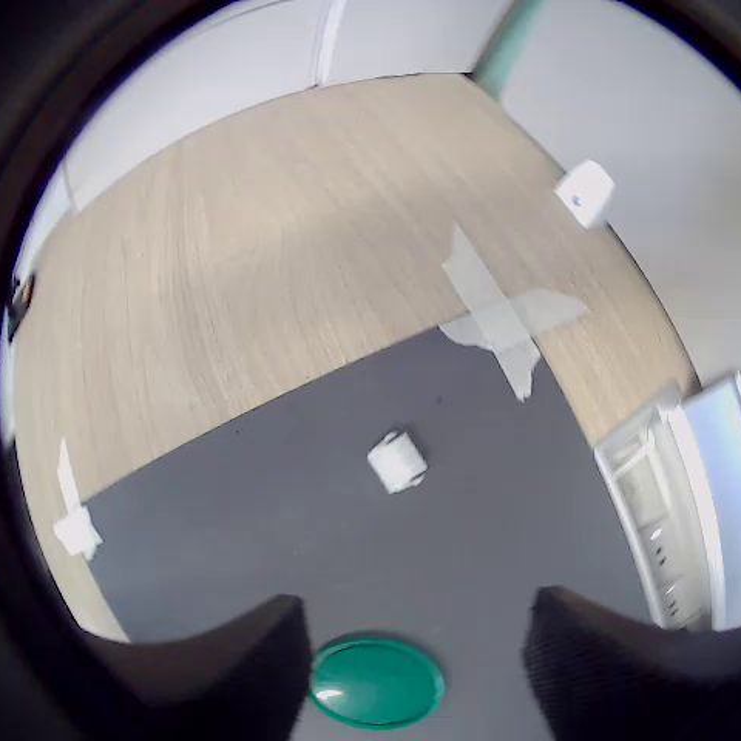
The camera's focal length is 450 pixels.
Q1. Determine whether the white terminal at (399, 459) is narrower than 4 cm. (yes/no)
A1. Yes.

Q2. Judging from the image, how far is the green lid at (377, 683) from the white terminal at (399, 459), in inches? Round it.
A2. Best guess: 6 in.

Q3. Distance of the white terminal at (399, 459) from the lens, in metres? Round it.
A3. The depth is 0.24 m.

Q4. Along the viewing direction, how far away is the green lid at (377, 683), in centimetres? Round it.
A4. Roughly 20 cm.

